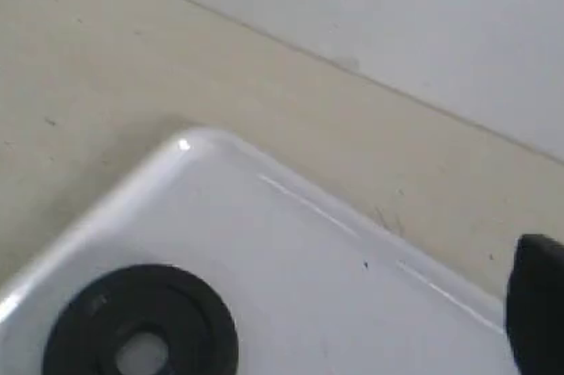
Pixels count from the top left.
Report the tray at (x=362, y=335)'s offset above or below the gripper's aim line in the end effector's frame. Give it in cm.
16.5 cm down

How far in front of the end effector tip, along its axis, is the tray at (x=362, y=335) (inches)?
roughly 7.2 in

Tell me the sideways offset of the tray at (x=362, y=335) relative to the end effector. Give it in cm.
6.1 cm right

